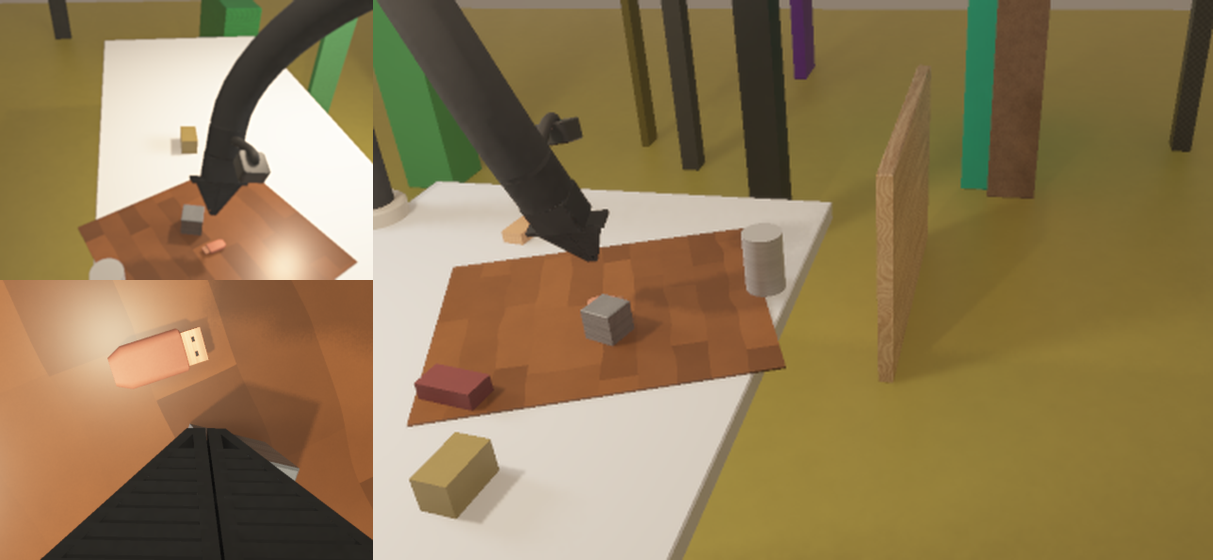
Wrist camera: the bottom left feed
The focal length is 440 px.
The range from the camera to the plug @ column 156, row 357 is 177 millimeters.
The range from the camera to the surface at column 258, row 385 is 201 millimeters.
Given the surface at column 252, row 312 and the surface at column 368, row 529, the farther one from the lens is the surface at column 368, row 529.
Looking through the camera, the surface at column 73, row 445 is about 189 millimeters away.
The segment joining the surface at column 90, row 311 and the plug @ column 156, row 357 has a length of 33 millimeters.
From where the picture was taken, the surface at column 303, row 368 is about 203 millimeters away.
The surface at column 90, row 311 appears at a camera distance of 177 millimeters.
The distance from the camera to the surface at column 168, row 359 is 179 millimeters.
